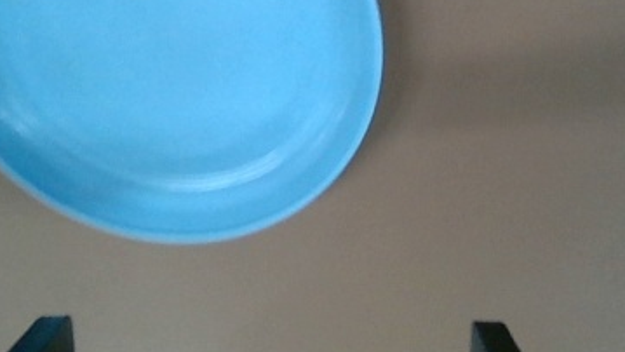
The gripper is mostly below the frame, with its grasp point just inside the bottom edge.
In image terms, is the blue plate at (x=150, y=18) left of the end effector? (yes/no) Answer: yes
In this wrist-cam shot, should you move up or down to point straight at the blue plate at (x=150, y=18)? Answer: up
